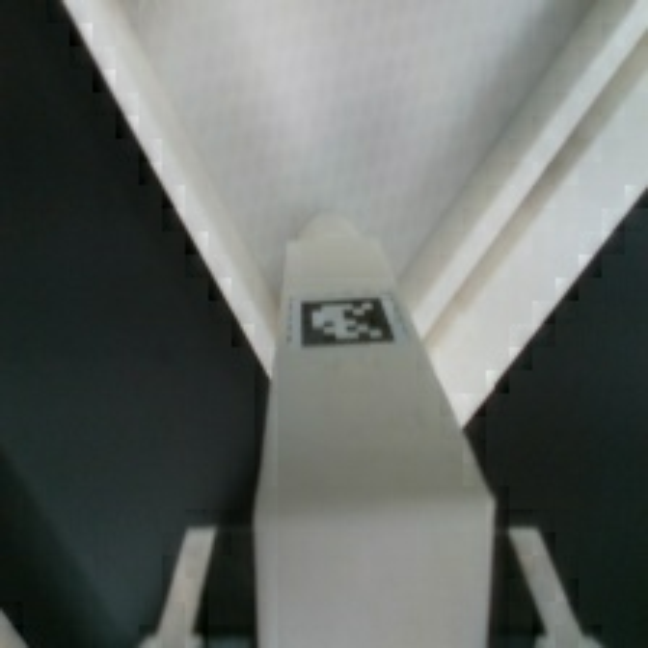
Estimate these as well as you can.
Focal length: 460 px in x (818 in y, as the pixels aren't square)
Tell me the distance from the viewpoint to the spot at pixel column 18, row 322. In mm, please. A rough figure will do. Around 184 millimetres
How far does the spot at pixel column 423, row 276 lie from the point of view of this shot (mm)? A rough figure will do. Around 171 millimetres
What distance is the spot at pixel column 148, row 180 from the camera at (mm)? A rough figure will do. Around 178 millimetres
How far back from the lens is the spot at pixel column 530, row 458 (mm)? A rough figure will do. Around 208 millimetres
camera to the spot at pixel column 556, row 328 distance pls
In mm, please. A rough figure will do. Around 199 millimetres
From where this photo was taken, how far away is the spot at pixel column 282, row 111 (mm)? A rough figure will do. Around 174 millimetres
